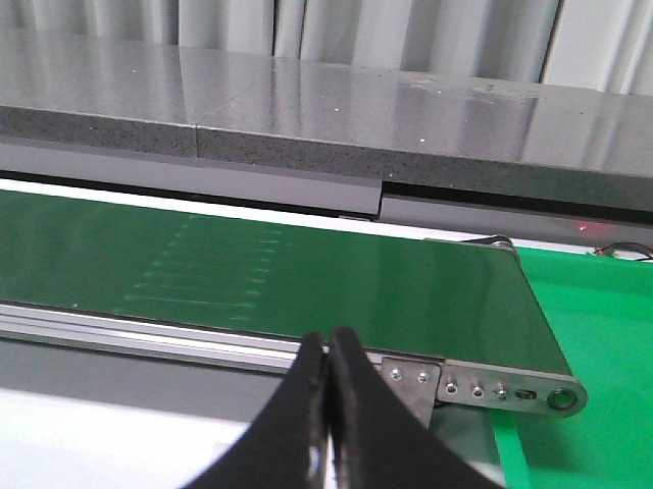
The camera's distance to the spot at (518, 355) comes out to 295 mm.
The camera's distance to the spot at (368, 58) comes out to 1142 mm.
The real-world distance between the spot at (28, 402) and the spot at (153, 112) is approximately 383 mm.
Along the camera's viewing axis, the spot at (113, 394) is 334 mm out.
